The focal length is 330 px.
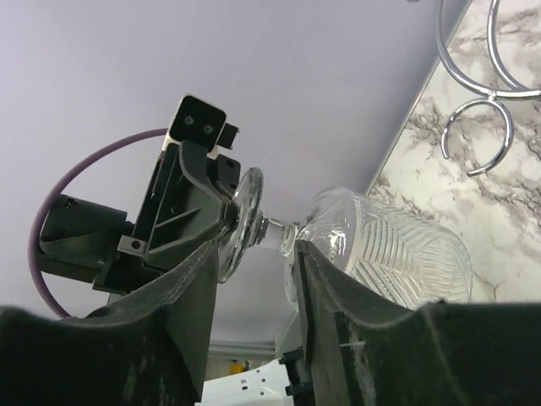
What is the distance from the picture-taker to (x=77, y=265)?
0.296 metres

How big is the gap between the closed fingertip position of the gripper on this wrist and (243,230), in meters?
0.014

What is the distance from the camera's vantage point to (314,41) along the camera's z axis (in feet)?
1.812

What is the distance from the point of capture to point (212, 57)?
532 millimetres

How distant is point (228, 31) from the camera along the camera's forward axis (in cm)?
51.9

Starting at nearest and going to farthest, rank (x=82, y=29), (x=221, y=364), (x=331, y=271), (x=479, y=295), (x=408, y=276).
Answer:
1. (x=331, y=271)
2. (x=408, y=276)
3. (x=479, y=295)
4. (x=82, y=29)
5. (x=221, y=364)

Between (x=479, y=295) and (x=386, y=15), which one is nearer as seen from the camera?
(x=479, y=295)

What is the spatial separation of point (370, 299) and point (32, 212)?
2.235 ft

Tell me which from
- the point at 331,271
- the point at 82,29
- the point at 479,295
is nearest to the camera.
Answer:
the point at 331,271

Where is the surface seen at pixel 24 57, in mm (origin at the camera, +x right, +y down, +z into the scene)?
(-363, -215, 477)

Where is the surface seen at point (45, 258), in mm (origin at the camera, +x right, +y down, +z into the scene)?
(-198, 46, 284)

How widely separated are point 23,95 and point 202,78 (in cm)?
27.1

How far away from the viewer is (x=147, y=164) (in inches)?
23.05

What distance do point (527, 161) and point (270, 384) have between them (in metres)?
0.453

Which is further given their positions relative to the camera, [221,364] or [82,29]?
[221,364]

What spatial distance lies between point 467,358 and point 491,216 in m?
0.472

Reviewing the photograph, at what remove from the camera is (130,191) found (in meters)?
0.603

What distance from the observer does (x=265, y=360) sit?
0.867 m

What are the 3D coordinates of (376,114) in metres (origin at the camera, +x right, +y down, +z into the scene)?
(0.200, -0.175, 0.638)

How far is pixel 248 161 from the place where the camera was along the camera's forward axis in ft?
2.067

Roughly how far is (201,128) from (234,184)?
7.3cm

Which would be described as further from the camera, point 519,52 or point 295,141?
point 295,141

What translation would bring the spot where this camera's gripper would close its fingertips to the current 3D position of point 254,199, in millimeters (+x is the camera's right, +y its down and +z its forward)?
(-3, -22, 4)

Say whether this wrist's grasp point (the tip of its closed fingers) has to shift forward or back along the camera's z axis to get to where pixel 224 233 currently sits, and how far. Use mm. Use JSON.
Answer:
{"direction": "forward", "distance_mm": 22}

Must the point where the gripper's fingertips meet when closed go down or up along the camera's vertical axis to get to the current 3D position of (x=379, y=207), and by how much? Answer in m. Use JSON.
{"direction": "up", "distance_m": 0.018}

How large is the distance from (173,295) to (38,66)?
1.843ft

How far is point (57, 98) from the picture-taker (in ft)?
1.676
